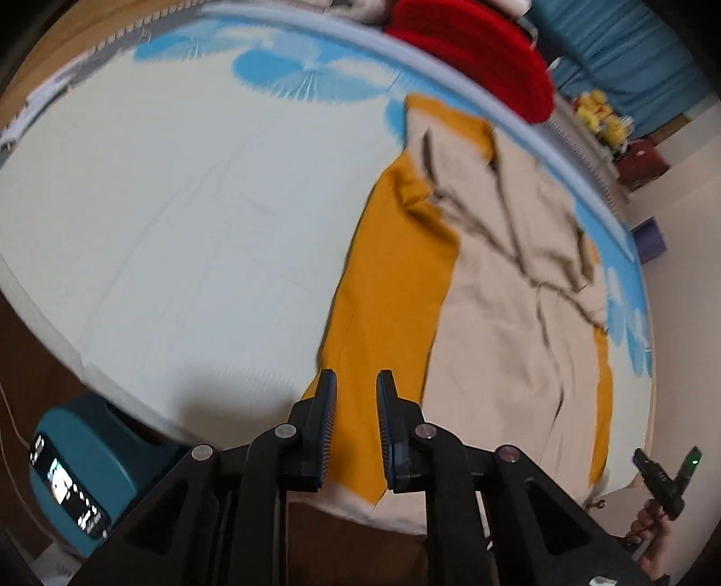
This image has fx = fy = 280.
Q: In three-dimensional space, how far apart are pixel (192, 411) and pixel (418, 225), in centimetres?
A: 28.8 cm.
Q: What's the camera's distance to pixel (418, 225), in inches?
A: 11.7 in.
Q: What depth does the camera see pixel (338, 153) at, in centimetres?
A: 30.3 cm.
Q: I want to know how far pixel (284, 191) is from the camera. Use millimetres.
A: 261 mm.
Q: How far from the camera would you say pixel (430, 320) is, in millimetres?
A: 266 mm.
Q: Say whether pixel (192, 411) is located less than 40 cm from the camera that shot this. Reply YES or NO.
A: YES.
